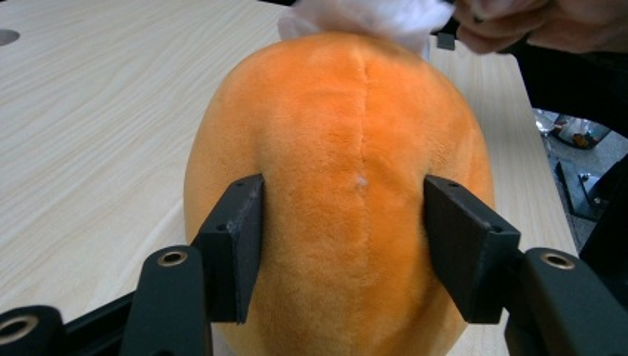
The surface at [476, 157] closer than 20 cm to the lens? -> Yes
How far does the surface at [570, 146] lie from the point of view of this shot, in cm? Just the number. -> 146.1
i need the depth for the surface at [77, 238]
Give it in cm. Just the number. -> 16.6
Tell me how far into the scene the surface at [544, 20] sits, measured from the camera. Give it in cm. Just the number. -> 19.0
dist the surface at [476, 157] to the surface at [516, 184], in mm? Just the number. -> 149
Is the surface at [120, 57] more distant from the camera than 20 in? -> No
